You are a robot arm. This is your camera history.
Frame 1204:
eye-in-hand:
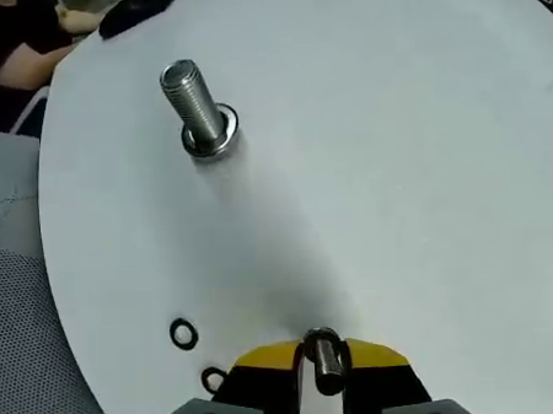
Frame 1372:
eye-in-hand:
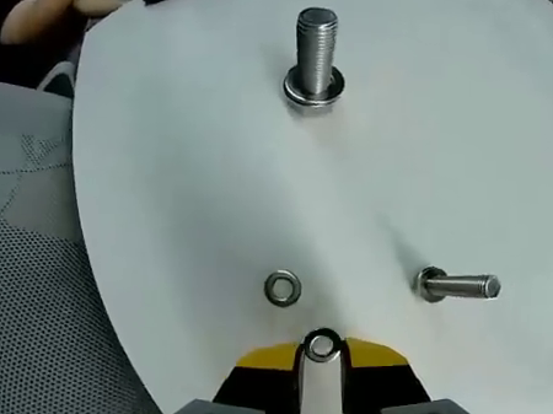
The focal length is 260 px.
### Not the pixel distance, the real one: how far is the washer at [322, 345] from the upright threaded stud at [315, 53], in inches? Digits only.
6.0

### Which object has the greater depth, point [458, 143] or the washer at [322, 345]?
point [458, 143]

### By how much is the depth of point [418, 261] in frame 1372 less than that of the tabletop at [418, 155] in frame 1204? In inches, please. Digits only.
0.9

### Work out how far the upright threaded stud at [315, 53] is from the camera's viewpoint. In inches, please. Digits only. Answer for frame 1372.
4.5

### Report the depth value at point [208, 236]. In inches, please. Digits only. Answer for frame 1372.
5.8

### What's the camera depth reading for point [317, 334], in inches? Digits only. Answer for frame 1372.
4.7

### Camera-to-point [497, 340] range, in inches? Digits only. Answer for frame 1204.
4.3

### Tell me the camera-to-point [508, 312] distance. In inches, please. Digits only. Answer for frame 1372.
4.3

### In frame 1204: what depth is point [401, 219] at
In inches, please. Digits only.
5.6

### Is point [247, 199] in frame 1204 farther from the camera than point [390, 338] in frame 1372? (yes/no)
yes

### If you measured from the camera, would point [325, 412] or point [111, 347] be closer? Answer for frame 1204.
point [325, 412]

